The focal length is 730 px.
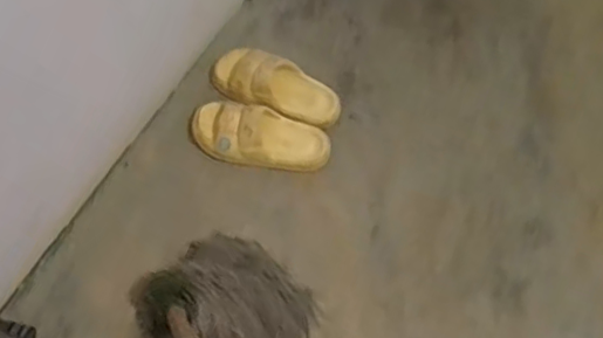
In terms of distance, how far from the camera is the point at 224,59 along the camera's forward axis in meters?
1.449

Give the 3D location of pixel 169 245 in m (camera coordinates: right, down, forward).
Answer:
(-0.248, 0.143, 1.363)

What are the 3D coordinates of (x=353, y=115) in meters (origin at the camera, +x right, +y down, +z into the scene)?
(0.104, -0.109, 1.473)

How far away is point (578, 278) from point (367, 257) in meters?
0.382

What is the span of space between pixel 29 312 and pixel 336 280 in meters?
0.554

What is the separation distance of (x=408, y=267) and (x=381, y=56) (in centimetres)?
45.0

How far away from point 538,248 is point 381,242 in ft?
0.945

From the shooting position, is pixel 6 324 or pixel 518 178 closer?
pixel 6 324

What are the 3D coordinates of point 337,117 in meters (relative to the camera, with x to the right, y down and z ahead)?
(0.073, -0.103, 1.460)

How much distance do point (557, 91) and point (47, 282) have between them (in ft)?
3.465

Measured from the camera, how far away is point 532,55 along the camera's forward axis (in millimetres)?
1506

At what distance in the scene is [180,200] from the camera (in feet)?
4.536

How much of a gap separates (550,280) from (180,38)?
2.632 feet

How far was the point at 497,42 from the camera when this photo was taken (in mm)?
1520

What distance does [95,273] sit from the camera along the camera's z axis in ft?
4.385

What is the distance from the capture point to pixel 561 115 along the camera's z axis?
1454 millimetres

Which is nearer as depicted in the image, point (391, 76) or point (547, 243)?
point (547, 243)

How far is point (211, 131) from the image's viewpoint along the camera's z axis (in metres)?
1.393

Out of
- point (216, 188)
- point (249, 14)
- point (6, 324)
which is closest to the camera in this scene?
point (6, 324)

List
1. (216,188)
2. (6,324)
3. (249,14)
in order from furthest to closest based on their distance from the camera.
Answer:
(249,14) > (216,188) > (6,324)

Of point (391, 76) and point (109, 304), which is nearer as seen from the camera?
point (109, 304)

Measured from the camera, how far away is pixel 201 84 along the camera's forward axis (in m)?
1.445

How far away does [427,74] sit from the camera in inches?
58.99
